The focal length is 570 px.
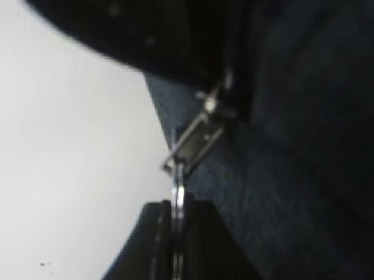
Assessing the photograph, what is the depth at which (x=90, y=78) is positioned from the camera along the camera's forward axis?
223 millimetres

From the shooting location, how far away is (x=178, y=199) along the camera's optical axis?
4.60 inches

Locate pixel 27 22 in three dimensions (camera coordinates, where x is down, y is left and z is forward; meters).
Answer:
(-0.050, 0.069, 0.243)

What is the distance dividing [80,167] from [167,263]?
4.37 inches

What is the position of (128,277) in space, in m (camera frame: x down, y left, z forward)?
(0.021, 0.009, 0.088)

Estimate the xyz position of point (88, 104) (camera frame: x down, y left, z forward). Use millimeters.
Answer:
(-13, 37, 215)

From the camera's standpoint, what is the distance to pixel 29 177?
7.79 inches

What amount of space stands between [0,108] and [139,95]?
0.053 metres

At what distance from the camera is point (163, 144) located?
203mm

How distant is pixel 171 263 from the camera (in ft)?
0.327

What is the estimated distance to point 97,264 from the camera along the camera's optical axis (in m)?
0.177

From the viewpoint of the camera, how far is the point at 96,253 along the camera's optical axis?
0.589 feet

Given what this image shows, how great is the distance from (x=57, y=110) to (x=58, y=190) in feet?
0.115

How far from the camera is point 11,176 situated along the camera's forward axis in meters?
0.198

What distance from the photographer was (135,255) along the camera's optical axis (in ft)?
0.309
